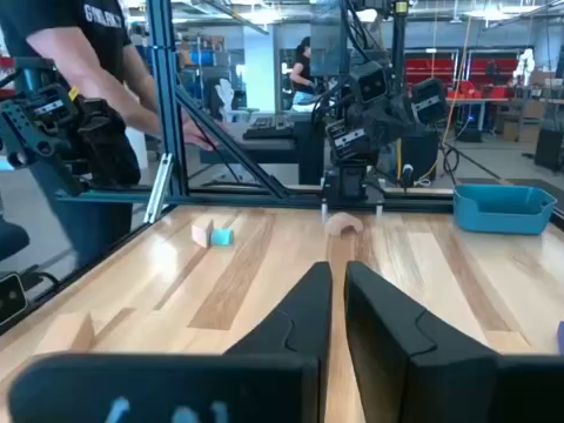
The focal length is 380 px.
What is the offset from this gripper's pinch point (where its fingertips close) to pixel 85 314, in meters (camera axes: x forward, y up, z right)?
(0.277, -0.082, -0.210)

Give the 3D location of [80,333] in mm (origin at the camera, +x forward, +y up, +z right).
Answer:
(365, -114, -188)

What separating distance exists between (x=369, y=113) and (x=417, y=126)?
0.244 feet

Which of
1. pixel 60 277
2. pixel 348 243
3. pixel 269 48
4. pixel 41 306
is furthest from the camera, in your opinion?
pixel 269 48

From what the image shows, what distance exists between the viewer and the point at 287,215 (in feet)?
2.47

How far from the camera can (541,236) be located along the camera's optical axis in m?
0.62

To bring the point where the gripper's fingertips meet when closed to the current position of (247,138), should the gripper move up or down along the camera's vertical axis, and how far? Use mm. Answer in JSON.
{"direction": "up", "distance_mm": 262}

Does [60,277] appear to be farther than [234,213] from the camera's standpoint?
No

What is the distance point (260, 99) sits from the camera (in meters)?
4.30

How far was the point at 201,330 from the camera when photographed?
0.41 m

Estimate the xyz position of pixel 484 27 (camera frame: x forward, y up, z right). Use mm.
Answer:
(4285, 2126, 2345)

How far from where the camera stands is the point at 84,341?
36.7cm

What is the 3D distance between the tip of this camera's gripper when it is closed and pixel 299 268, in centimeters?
43.1

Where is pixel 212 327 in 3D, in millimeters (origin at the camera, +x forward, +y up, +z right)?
(411, -124, -74)

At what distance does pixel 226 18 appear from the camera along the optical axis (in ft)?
13.54

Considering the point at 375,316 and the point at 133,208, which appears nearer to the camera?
the point at 375,316

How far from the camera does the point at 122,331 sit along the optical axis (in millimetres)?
407

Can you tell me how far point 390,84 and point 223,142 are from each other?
0.36 m

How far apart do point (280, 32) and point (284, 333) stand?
447.0 centimetres

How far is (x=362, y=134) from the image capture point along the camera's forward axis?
1.880 feet

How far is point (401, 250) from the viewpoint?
58.2 cm

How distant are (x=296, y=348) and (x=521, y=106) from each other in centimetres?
539.2

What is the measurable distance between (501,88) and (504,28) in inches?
25.96

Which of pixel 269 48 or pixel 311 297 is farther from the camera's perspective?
pixel 269 48

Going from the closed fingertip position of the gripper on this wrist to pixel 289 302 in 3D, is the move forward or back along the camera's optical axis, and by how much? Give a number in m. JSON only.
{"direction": "back", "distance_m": 0.029}

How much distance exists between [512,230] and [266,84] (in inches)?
155.19

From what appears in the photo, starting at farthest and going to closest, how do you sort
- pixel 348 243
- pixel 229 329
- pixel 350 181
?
pixel 350 181
pixel 348 243
pixel 229 329
